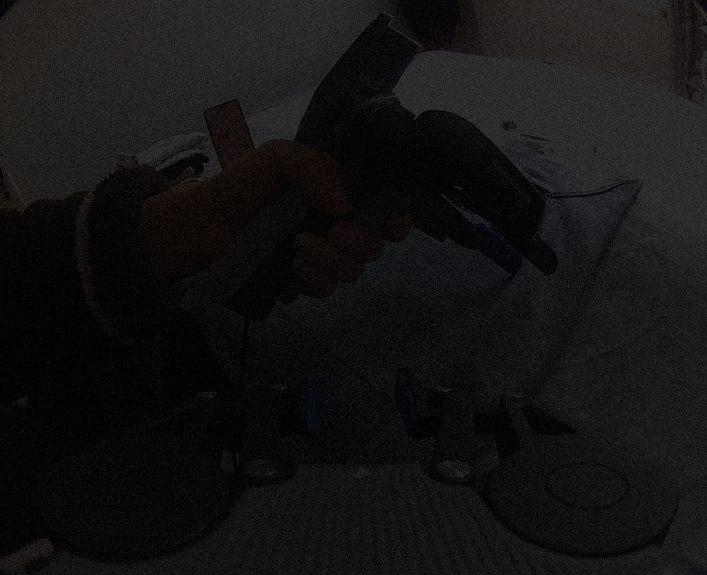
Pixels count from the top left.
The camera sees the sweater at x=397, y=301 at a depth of 0.246 meters.
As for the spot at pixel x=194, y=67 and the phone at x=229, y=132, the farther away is the spot at pixel x=194, y=67.
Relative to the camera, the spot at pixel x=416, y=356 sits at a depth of 0.208 meters.
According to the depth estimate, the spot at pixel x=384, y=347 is 0.219 meters from the camera.
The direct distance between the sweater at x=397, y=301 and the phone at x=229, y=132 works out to 0.502 meters.
